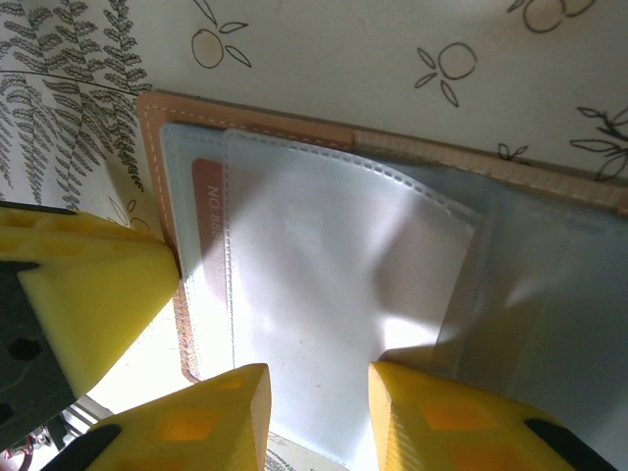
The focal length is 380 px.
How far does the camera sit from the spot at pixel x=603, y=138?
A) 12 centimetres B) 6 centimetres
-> B
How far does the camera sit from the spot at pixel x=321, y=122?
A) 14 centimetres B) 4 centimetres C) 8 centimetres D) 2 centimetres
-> C
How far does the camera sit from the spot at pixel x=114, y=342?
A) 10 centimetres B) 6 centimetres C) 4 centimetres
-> A
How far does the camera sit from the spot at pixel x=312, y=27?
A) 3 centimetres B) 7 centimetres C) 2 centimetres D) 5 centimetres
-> B
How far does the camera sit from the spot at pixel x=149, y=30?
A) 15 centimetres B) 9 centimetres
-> B
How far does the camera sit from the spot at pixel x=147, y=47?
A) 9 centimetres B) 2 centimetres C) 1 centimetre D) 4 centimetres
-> A
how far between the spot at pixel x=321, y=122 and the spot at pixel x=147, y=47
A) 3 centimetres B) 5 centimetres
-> B
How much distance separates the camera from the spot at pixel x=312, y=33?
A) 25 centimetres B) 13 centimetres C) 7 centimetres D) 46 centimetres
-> C
